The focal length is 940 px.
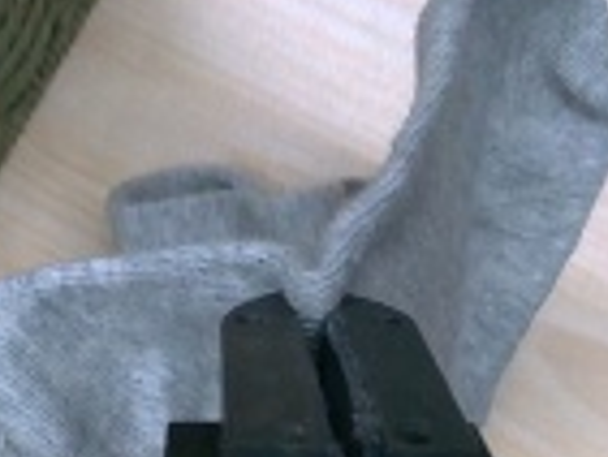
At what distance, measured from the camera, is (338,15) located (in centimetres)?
23.4

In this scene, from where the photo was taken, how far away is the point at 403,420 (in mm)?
82

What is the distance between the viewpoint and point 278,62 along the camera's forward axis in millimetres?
232

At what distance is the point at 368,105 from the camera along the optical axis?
0.762ft

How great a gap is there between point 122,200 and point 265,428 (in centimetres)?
13.7

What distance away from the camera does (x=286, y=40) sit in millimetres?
233

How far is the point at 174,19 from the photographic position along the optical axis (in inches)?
9.15

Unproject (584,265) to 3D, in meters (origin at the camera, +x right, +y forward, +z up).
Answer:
(0.066, 0.230, -0.009)

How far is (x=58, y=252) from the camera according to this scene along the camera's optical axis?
225 millimetres

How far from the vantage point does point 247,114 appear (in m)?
0.231

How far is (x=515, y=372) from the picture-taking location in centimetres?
22.7

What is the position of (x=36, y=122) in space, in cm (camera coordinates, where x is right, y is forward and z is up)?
(-6.6, 22.8, 2.6)

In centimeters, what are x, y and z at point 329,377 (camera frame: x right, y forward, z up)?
(0.3, 10.0, -1.6)
